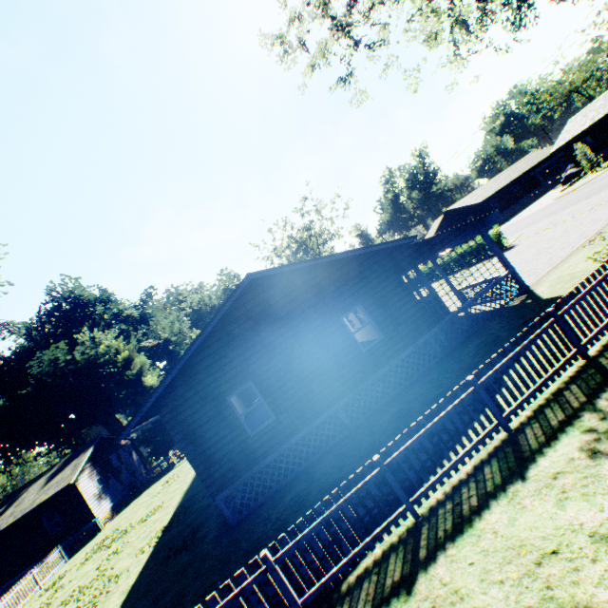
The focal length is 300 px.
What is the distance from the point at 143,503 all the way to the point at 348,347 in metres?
22.5

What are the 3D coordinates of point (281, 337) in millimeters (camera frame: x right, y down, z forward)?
(-823, 1243, 11203)

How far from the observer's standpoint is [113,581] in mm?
12133

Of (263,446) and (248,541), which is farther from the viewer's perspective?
(263,446)

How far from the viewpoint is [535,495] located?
15.0ft

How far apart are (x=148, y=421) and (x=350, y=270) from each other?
32.1 feet

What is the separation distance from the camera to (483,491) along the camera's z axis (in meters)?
5.20

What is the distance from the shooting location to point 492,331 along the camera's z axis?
11.2 metres

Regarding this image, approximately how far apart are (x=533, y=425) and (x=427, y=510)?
8.54 ft

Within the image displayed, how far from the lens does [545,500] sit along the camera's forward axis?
4402mm

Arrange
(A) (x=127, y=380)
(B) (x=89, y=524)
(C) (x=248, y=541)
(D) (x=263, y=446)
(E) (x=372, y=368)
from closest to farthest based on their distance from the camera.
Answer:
(C) (x=248, y=541), (D) (x=263, y=446), (E) (x=372, y=368), (B) (x=89, y=524), (A) (x=127, y=380)

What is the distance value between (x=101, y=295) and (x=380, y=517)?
50.4 metres

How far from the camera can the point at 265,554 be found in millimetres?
5125

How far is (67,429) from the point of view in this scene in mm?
34625

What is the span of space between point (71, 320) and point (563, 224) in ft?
184

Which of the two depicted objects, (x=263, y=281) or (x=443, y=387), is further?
(x=263, y=281)

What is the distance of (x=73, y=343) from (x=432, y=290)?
45930 millimetres

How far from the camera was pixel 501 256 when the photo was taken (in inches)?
513

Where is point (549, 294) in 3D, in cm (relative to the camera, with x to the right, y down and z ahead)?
(887, -36, 1098)

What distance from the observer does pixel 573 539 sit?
3.77 meters

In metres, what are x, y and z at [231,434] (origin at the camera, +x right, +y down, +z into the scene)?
(-2.49, 4.48, 10.42)

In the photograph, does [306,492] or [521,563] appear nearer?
[521,563]

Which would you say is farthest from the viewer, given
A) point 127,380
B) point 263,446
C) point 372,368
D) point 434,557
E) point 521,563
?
point 127,380
